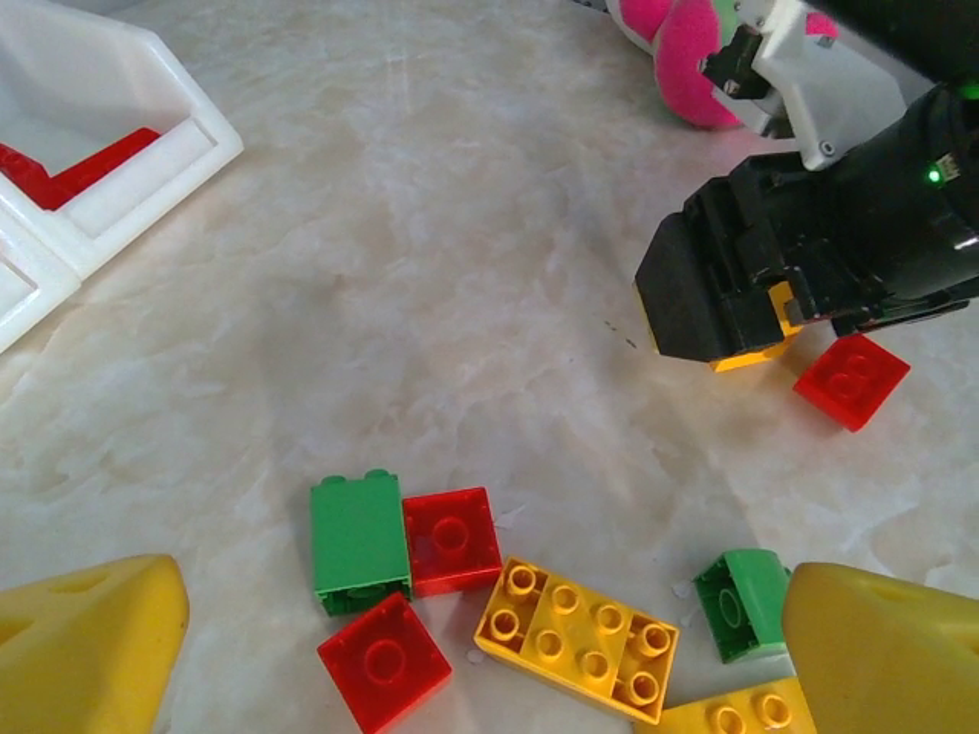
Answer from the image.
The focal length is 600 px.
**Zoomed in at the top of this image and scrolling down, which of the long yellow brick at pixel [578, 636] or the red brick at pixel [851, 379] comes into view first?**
the red brick

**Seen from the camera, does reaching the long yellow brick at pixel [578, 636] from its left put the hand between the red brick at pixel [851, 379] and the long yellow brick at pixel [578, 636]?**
no

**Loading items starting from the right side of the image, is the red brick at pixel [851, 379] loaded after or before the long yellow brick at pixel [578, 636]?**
before

